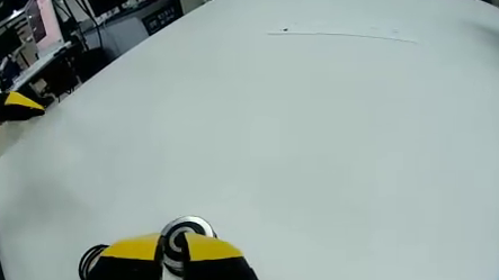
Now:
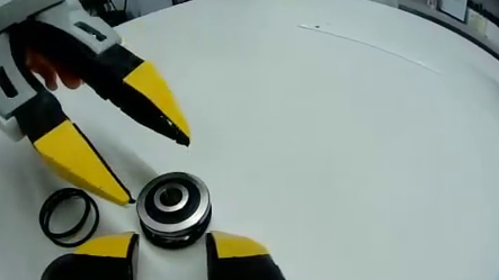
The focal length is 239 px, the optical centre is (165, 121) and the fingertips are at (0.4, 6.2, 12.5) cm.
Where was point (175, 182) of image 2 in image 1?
[183, 226]
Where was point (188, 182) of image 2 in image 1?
[191, 223]
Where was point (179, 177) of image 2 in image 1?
[185, 220]
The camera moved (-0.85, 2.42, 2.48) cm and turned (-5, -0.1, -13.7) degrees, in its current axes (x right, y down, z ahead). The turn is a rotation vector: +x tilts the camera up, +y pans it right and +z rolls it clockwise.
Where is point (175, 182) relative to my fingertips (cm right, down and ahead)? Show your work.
In image 1: (183, 226)
Lens distortion: too large to triangulate
Depth by eye: about 13.3 cm
Right of the camera = (x - centre x) * depth / focal length = (175 - 165) * 13.3 / 239 = 0.6 cm
Down from the camera = (y - centre y) * depth / focal length = (182 - 121) * 13.3 / 239 = 3.4 cm
Offset = (right, down, depth) - fingertips = (0.6, 3.4, 13.3) - (0.4, 6.2, 12.5) = (0.2, -2.8, 0.8) cm
If I closed now, would that point be between the fingertips? no
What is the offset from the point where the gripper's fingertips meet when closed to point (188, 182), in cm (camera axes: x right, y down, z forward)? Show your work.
In image 1: (191, 223)
Lens distortion: too large to triangulate
Depth by eye: about 13.2 cm
Right of the camera = (x - centre x) * depth / focal length = (188 - 165) * 13.2 / 239 = 1.3 cm
Down from the camera = (y - centre y) * depth / focal length = (182 - 121) * 13.2 / 239 = 3.4 cm
Offset = (right, down, depth) - fingertips = (1.3, 3.4, 13.2) - (0.4, 6.2, 12.5) = (0.9, -2.8, 0.7) cm
If I closed now, would that point be between the fingertips? no
